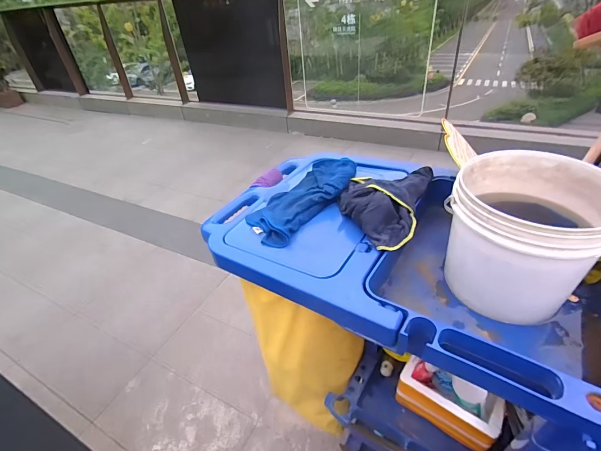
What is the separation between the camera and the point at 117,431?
4.142ft

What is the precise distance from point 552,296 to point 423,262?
20.8 centimetres

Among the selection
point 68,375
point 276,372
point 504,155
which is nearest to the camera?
point 504,155

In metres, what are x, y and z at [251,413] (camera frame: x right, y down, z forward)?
(-0.189, 0.723, 1.265)

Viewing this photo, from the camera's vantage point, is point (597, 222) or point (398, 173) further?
point (398, 173)

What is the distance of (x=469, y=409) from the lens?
649 mm

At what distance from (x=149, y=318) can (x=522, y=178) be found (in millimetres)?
1875

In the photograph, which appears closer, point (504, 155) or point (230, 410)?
point (504, 155)

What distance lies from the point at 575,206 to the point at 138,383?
1.626 meters

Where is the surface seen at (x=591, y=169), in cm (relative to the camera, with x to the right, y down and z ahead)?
(43.0, -8.3, 48.5)

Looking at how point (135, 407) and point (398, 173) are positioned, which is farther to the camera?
point (135, 407)

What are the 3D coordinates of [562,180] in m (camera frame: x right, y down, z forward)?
(0.424, -0.072, 0.530)

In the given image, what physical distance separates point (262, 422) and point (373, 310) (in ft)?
3.342

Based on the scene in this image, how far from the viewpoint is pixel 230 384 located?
4.452 ft

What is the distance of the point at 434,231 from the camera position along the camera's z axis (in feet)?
2.353

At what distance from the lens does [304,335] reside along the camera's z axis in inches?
25.89

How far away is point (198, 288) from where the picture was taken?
190.4 centimetres

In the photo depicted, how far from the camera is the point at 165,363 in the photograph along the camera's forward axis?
4.809 feet

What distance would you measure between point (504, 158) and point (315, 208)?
1.112ft

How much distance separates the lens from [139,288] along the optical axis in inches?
77.88

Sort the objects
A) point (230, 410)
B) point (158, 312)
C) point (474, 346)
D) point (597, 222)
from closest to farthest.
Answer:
point (474, 346), point (597, 222), point (230, 410), point (158, 312)

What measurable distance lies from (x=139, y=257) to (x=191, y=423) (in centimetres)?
117.0

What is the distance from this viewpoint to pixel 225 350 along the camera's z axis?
147.6 centimetres
